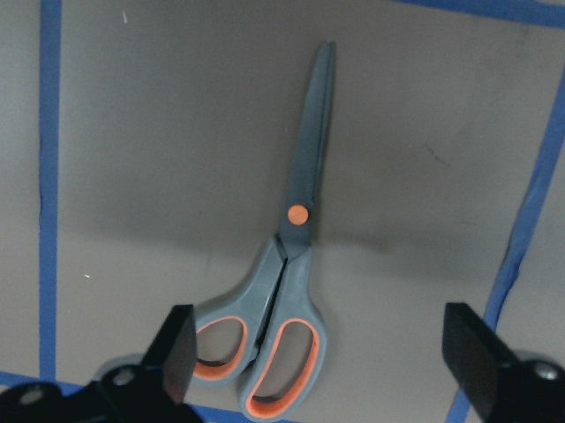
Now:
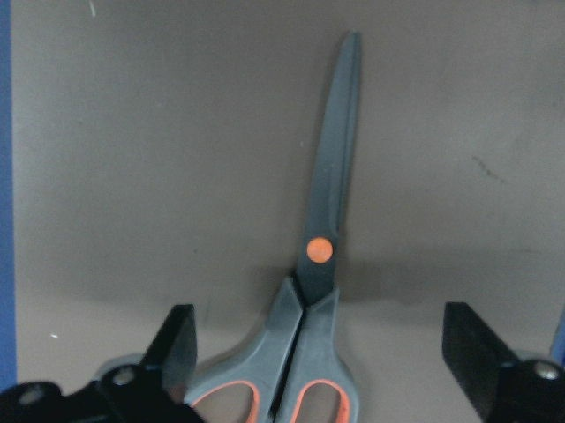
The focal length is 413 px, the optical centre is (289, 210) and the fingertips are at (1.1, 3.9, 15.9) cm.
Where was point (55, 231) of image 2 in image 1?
[89, 192]
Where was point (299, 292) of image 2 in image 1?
[281, 248]
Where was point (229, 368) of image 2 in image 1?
[225, 306]
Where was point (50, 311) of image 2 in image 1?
[85, 256]
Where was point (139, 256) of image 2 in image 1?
[156, 213]
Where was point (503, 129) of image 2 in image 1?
[449, 123]
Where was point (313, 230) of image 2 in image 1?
[293, 199]
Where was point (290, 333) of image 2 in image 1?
[273, 280]
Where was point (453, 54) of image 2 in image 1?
[409, 60]
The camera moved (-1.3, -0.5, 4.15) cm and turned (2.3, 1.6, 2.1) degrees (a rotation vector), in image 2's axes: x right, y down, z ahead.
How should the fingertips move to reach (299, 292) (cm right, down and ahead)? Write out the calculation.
Match in image 1: (281, 248)
Lens distortion: small
With the camera's turn undone = (281, 248) rotated by (-2.3, -1.6, -2.1) degrees = (271, 265)
Disparity in x = 271 - 299 = -28 px
Pixels from centre = 271 - 289 = -18 px
Depth = (focal length · move right - pixels from centre · move ahead) / disparity = (413 · (-1.3) - (-18) · 4.15) / (-28) = (-536.9 - (-74.7)) / (-28) = -462.2 / (-28) = 16.5 cm
Right of the camera = (x - centre x) · depth / focal length = (299 - 289) · 16.5 / 413 = 0.4 cm
Down from the camera = (y - centre y) · depth / focal length = (292 - 210) · 16.5 / 413 = 3.3 cm
Offset = (right, down, depth) - fingertips = (0.4, 3.3, 16.5) - (1.1, 3.9, 15.9) = (-0.7, -0.6, 0.6) cm
Would closing now pinch that exact spot? maybe
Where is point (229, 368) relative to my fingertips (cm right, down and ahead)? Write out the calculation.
Match in image 1: (225, 306)
Lens distortion: small
With the camera's turn undone = (225, 306) rotated by (-2.3, -1.6, -2.1) degrees = (216, 327)
Disparity in y = 327 - 368 = -41 px
Pixels from centre = 327 - 210 = 117 px
Depth = (focal length · move down - pixels from centre · move ahead) / disparity = (413 · (-0.5) - 117 · 4.15) / (-41) = (-206.5 - 485.55) / (-41) = -692.05 / (-41) = 16.9 cm
Right of the camera = (x - centre x) · depth / focal length = (229 - 289) · 16.9 / 413 = -2.5 cm
Down from the camera = (y - centre y) · depth / focal length = (368 - 210) · 16.9 / 413 = 6.5 cm
Offset = (right, down, depth) - fingertips = (-2.5, 6.5, 16.9) - (1.1, 3.9, 15.9) = (-3.6, 2.6, 1.0) cm
Would closing now pinch that exact spot? no
